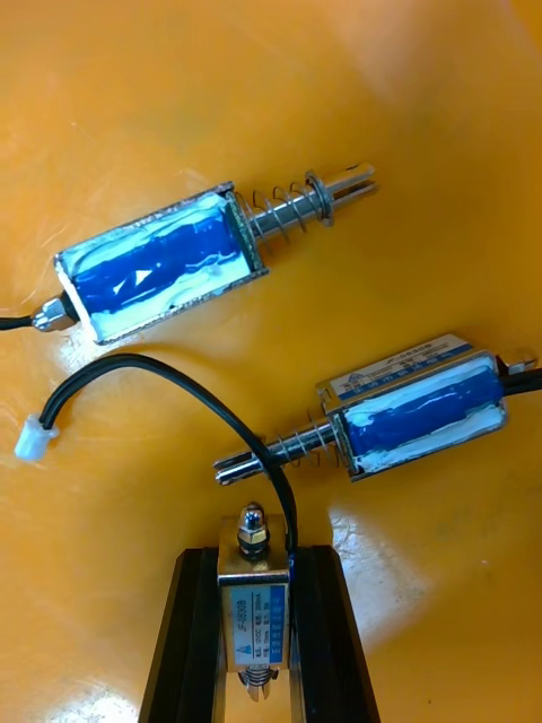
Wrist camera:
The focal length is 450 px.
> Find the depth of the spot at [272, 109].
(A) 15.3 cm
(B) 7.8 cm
(B)
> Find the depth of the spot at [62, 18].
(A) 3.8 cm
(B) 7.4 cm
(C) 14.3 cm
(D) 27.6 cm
(B)
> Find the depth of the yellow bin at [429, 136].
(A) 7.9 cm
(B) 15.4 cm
(A)
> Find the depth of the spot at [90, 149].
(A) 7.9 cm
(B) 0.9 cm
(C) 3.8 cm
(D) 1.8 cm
(A)
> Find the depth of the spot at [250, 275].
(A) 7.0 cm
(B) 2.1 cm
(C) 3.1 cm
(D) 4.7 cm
(A)
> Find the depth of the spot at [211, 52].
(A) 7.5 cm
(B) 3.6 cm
(A)
